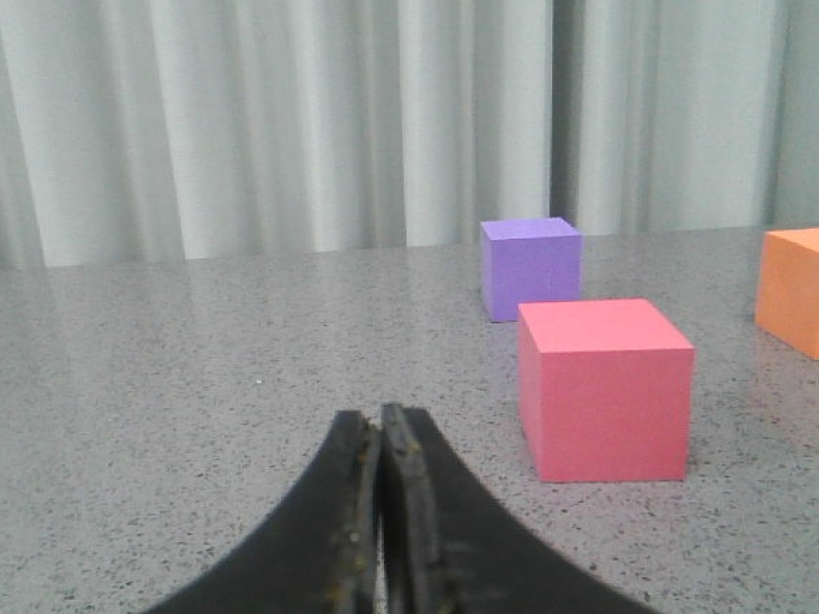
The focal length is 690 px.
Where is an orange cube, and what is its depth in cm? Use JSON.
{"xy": [792, 297], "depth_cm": 41.1}
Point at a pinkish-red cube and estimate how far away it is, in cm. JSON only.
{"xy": [605, 364], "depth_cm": 27.7}
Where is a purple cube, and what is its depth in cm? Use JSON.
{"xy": [528, 254], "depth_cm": 47.0}
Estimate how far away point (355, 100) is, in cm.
69.8
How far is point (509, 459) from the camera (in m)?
0.315
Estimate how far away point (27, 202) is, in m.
0.716
